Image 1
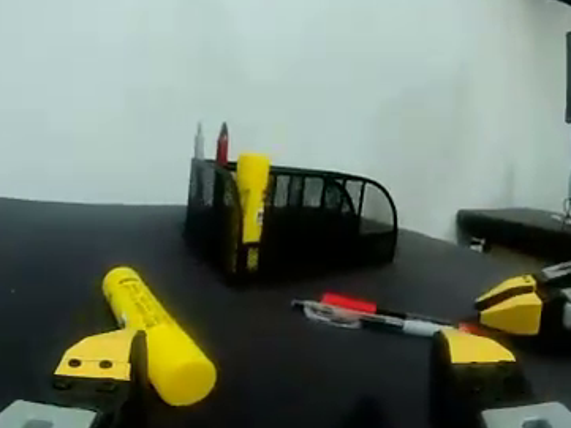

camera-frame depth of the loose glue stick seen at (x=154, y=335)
About 14.3 cm
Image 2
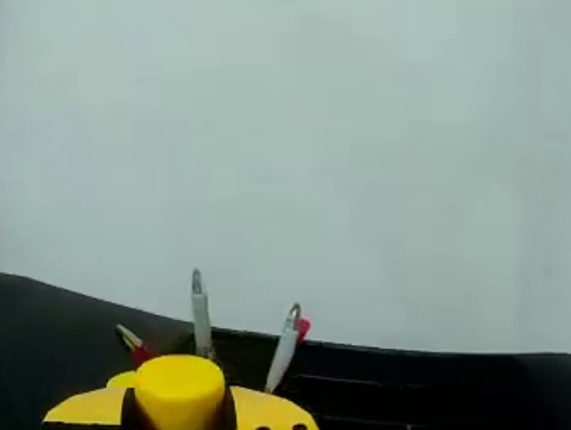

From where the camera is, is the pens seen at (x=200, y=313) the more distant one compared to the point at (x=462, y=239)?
No
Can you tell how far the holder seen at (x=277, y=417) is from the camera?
About 8.9 cm
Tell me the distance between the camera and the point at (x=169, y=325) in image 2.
About 47.2 cm
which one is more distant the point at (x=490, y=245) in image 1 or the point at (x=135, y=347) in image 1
The point at (x=490, y=245) in image 1
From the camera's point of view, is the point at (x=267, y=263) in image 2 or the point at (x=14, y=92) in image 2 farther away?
The point at (x=14, y=92) in image 2
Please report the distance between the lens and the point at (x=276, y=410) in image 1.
About 13.9 cm
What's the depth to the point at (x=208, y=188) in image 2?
About 47.6 cm
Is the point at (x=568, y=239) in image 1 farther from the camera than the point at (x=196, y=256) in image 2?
Yes
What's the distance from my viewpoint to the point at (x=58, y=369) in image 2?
About 30.5 cm
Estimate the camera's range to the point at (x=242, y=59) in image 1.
About 60.5 cm
